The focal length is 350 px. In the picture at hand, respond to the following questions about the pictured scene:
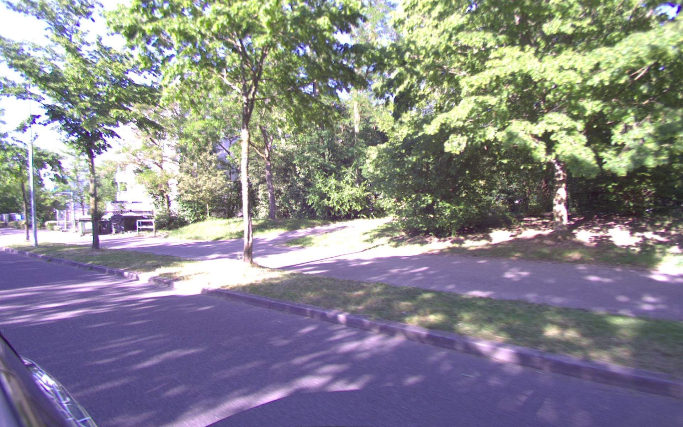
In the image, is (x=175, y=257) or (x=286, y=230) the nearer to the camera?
(x=175, y=257)

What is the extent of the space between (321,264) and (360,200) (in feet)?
39.9

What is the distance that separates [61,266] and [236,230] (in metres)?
8.93

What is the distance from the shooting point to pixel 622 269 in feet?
25.1

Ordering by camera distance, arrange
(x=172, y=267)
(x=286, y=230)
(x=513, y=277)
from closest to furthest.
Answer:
(x=513, y=277)
(x=172, y=267)
(x=286, y=230)

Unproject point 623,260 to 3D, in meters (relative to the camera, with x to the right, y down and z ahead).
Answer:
(6.54, 1.07, 8.09)

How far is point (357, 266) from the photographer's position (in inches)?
362

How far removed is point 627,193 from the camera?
12934 millimetres

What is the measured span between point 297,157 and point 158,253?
15.5 m

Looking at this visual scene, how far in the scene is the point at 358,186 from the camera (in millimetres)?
24242

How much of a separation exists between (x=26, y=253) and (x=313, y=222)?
543 inches

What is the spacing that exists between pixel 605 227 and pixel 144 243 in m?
20.5

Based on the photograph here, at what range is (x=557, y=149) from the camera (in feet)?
28.6

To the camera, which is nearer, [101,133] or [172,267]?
[172,267]

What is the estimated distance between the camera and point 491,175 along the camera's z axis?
1418cm

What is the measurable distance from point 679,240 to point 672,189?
4877mm

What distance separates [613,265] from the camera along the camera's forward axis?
26.1 feet

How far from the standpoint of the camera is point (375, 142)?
133 ft

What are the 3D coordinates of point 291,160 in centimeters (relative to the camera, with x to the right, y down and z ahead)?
(-323, -366, 2591)

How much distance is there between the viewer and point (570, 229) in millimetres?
10457

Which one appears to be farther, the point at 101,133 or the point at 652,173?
the point at 101,133

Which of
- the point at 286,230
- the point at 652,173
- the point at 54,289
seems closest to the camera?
the point at 54,289

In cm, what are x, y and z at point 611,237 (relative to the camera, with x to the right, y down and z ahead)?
(778, 69, 1002)
